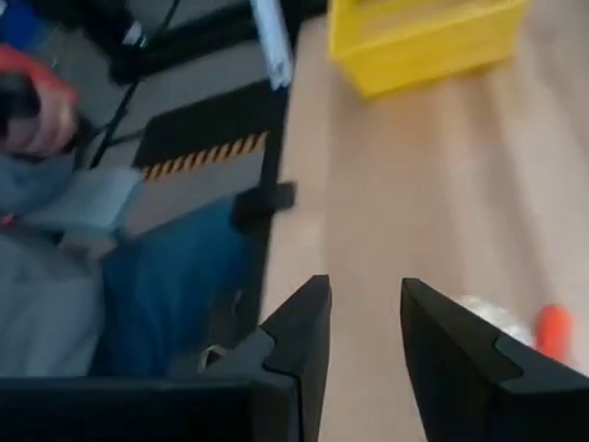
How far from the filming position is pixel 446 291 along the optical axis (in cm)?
24.1

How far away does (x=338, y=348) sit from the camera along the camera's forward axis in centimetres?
25.1

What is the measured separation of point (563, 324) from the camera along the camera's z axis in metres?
0.196

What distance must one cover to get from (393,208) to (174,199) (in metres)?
1.421

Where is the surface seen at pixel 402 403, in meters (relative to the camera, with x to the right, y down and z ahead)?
(0.059, 0.099, 0.218)

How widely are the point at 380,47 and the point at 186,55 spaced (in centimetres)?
32.7

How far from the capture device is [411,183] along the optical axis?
0.971ft

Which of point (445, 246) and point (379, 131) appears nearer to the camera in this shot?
point (445, 246)

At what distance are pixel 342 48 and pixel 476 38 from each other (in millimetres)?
108

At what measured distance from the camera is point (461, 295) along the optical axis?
9.26 inches

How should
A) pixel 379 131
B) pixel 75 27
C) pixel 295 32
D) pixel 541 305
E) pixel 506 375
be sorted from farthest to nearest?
pixel 75 27
pixel 295 32
pixel 379 131
pixel 541 305
pixel 506 375

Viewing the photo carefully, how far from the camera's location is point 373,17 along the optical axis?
0.410 meters

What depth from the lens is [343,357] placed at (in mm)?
247

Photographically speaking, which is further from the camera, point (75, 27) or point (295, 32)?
point (75, 27)

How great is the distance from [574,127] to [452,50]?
110 mm

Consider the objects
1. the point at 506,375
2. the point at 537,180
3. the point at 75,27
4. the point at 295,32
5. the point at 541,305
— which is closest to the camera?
the point at 506,375

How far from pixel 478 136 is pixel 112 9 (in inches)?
18.23

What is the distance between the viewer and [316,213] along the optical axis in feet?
1.047

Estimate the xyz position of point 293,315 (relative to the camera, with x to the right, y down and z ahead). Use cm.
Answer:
(0.0, 1.8, 7.9)

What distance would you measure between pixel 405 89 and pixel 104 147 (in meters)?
2.314

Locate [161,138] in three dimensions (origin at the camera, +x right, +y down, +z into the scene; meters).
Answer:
(-0.606, -0.379, 1.950)

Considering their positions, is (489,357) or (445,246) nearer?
(489,357)

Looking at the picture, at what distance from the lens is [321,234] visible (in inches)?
12.04
